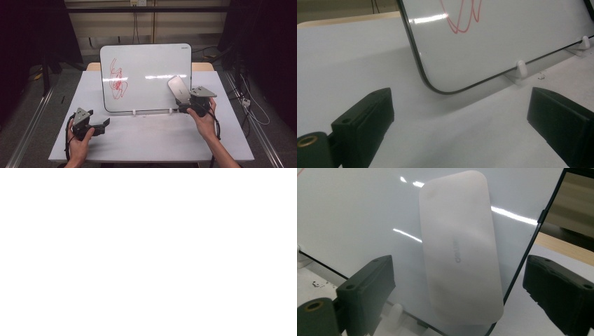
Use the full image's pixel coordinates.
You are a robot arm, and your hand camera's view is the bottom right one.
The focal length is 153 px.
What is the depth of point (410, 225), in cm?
16.7
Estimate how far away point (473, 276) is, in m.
0.134
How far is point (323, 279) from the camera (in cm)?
20.9
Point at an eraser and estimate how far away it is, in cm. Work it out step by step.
Location: (459, 246)
Opposite edges: (424, 259), (496, 250)
Apparent size = sqrt((496 - 424)^2 + (259 - 250)^2) = 73 px
Real size: about 6.6 cm
Distance from the camera = focal length * real size / apparent size = 153 * 6.6 / 73 = 13.8 cm
